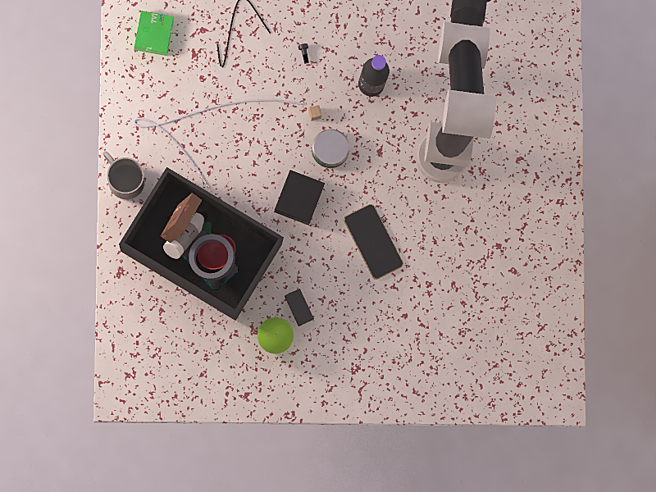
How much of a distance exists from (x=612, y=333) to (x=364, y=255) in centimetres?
97.3

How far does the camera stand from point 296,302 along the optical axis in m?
5.271

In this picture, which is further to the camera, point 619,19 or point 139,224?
point 619,19

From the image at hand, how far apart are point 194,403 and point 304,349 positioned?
0.271 m

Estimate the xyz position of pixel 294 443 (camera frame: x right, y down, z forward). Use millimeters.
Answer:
(-83, 494, 5927)

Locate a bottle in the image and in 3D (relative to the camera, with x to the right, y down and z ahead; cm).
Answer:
(187, 235), at (-30.8, -2.2, 519.4)

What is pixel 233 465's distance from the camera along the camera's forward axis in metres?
5.911

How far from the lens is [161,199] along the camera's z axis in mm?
5304

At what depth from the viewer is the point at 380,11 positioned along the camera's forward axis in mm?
5395

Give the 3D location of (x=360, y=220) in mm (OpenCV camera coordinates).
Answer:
(73, -58, 5316)

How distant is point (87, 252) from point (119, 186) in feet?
2.280

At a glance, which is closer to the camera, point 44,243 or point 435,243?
point 435,243

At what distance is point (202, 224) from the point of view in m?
5.239

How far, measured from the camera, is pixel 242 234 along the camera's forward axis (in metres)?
5.303

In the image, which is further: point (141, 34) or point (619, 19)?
point (619, 19)

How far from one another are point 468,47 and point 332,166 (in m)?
0.542

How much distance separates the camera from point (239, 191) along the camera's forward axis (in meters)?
5.319

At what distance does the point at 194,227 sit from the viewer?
5211 mm
